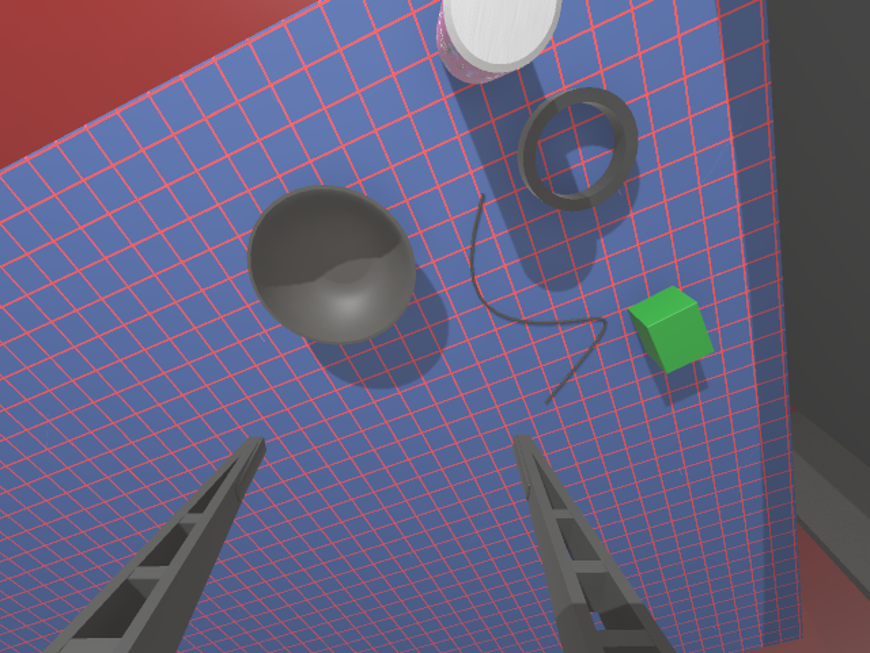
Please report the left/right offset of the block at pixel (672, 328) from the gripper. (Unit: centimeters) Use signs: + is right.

+24.5

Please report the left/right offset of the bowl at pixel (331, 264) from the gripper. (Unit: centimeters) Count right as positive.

-8.4

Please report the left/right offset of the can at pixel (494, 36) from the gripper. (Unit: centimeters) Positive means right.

+4.8

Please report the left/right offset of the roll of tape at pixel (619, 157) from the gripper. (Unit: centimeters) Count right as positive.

+17.6

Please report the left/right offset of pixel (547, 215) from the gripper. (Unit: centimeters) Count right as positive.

+12.3

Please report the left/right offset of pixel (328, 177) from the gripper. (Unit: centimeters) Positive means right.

-7.9

